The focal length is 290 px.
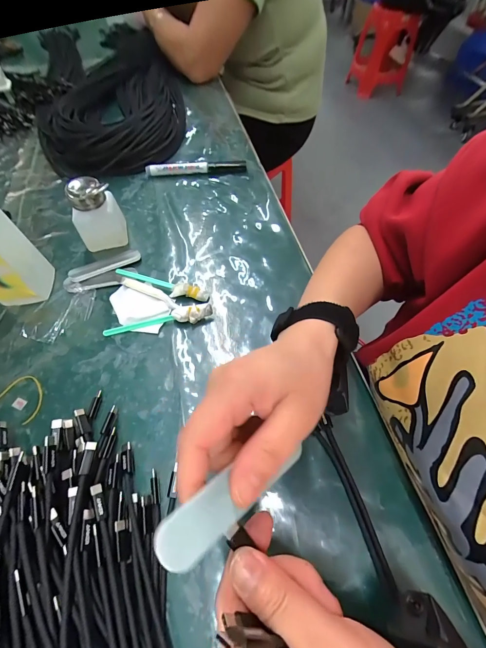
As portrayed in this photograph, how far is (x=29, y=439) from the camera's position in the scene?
267 millimetres

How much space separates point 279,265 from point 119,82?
61.3cm

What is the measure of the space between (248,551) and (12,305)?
364 millimetres

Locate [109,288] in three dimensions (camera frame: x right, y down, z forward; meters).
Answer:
(-0.166, -0.044, 0.358)

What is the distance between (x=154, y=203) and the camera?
0.44m

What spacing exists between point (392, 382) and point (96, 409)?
0.27m

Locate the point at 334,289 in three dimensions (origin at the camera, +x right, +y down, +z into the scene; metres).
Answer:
(0.087, -0.033, 0.274)

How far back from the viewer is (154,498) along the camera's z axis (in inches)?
9.19

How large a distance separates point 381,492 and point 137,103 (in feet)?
2.43

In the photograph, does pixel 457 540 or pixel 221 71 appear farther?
pixel 221 71

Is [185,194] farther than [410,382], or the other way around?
[185,194]

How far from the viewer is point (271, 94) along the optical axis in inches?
36.96

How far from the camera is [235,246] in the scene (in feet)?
1.27

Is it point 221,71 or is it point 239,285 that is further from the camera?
point 221,71

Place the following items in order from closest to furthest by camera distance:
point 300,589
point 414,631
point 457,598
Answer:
point 300,589, point 414,631, point 457,598

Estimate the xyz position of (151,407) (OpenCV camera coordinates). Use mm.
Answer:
(-89, 80, 278)

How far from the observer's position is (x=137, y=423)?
271 mm

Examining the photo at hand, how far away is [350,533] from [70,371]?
0.30 metres

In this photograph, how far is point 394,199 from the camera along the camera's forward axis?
0.882 feet

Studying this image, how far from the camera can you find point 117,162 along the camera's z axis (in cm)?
48.7

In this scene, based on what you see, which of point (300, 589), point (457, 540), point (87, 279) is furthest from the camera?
point (87, 279)

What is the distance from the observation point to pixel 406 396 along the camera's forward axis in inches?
8.70

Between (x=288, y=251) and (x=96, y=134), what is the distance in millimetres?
412
